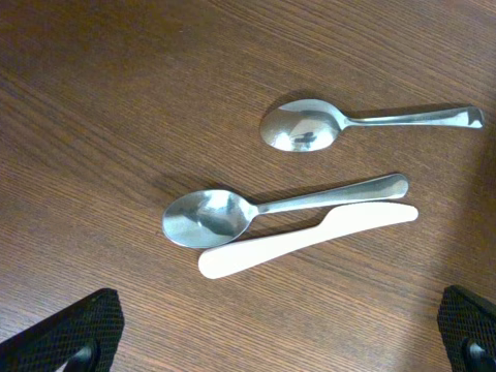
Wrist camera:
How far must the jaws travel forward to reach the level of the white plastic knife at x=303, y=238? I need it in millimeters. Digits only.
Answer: 145
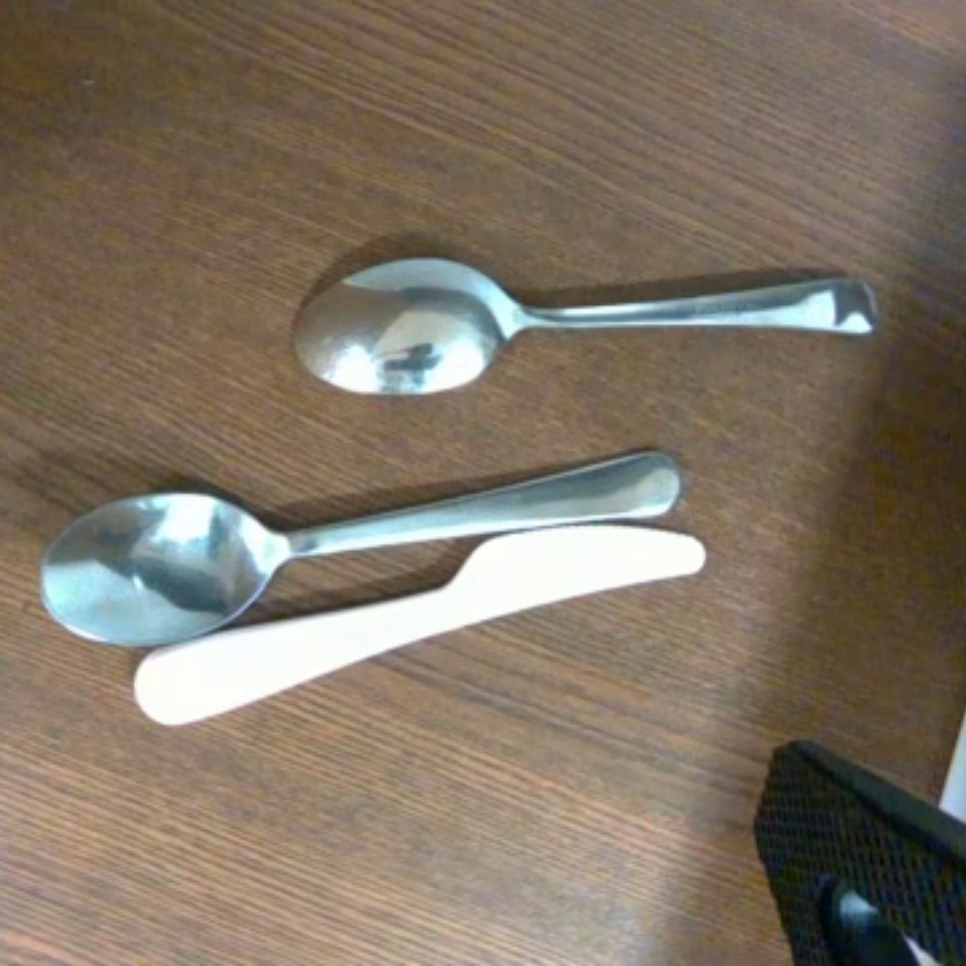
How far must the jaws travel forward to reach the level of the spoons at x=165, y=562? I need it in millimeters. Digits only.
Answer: 136
